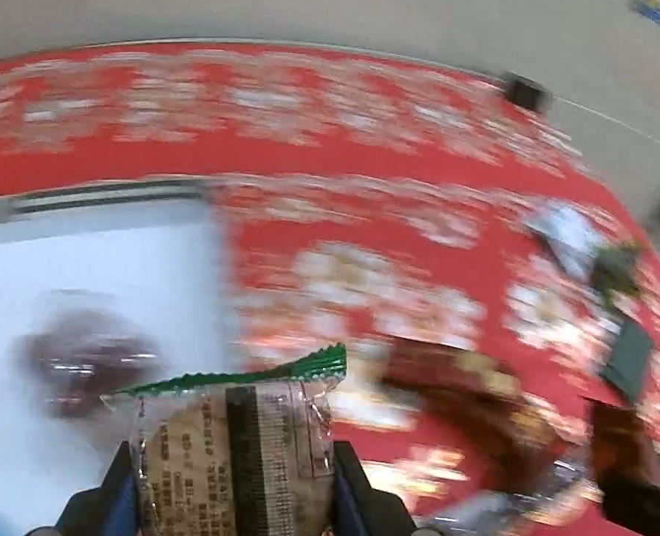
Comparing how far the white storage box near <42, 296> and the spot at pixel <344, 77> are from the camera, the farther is the spot at pixel <344, 77>.
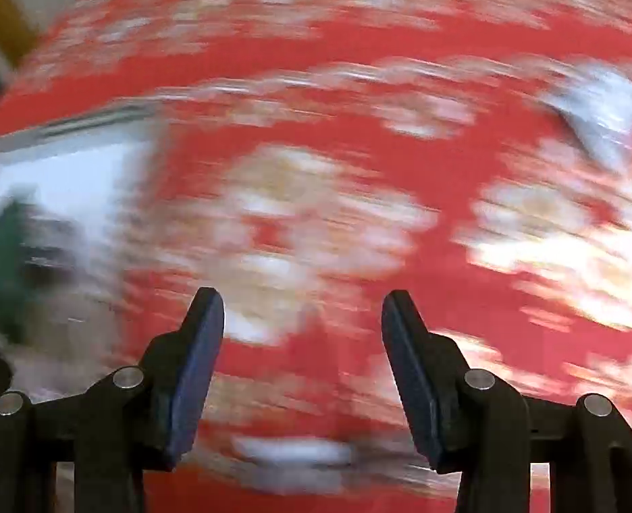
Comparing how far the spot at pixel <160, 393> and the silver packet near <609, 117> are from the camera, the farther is the silver packet near <609, 117>.
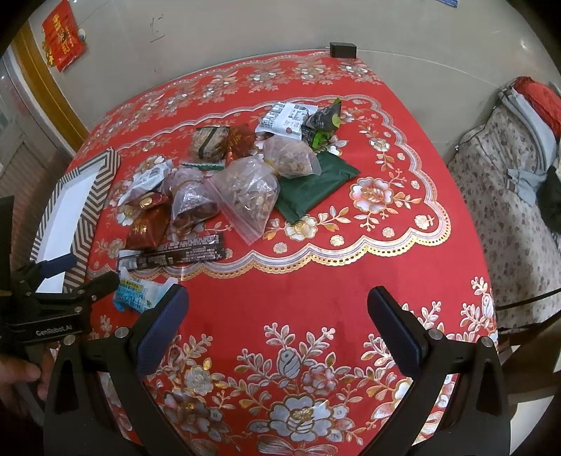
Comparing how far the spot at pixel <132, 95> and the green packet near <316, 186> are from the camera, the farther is the spot at pixel <132, 95>.
